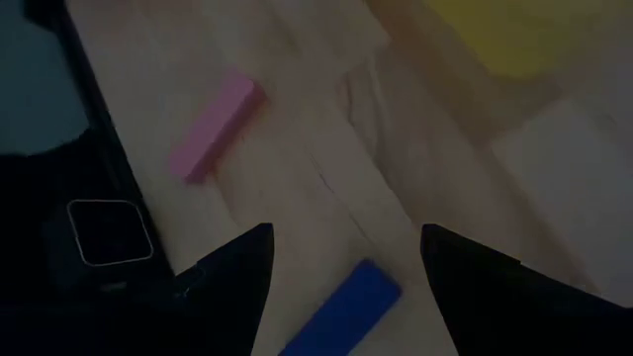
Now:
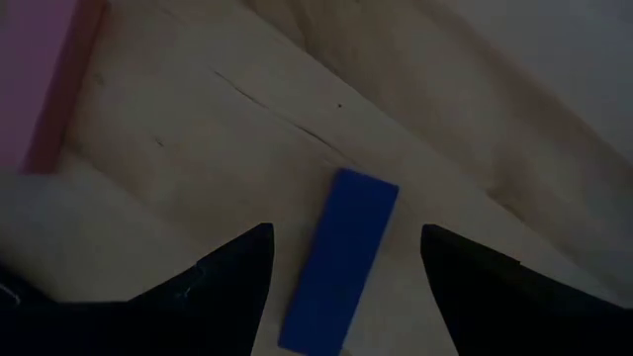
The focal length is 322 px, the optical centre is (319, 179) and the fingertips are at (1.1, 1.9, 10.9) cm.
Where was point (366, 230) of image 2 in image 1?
[360, 311]
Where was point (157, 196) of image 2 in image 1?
[244, 221]
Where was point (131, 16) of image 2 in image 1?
[278, 107]
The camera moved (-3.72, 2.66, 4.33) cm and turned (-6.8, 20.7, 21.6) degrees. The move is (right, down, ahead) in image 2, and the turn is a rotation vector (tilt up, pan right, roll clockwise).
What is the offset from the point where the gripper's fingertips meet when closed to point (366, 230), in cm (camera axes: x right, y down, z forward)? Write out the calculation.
In image 1: (360, 311)
Lens distortion: small
With the camera's turn undone = (360, 311) rotated by (6.8, -20.7, -21.6) degrees = (283, 266)
Disparity in x = 283 − 366 = -83 px
Pixels from centre = 283 − 319 = -36 px
Depth = (focal length × move right − pixels from centre × move ahead) / disparity = (322 × (-3.72) − (-36) × 4.33) / (-83) = (-1197.84 − (-155.88)) / (-83) = -1041.96 / (-83) = 12.6 cm
Right of the camera = (x − centre x) × depth / focal length = (366 − 319) × 12.6 / 322 = 1.8 cm
Down from the camera = (y − centre y) × depth / focal length = (230 − 179) × 12.6 / 322 = 2.0 cm
Offset = (right, down, depth) − fingertips = (1.8, 2.0, 12.6) − (1.1, 1.9, 10.9) = (0.7, 0.1, 1.7) cm
Between the fingers? maybe
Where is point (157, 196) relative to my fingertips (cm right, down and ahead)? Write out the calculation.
In image 1: (244, 221)
Lens distortion: small
With the camera's turn undone = (244, 221) rotated by (6.8, -20.7, -21.6) degrees = (127, 239)
Disparity in y = 239 − 196 = 43 px
Pixels from centre = 239 − 179 = 60 px
Depth = (focal length × move down − pixels from centre × move ahead) / disparity = (322 × 2.66 − 60 × 4.33) / 43 = (856.52 − 259.8) / 43 = 596.72 / 43 = 13.9 cm
Right of the camera = (x − centre x) × depth / focal length = (157 − 319) × 13.9 / 322 = -7.0 cm
Down from the camera = (y − centre y) × depth / focal length = (196 − 179) × 13.9 / 322 = 0.7 cm
Offset = (right, down, depth) − fingertips = (-7.0, 0.7, 13.9) − (1.1, 1.9, 10.9) = (-8.1, -1.2, 3.0) cm
Between the fingers? no
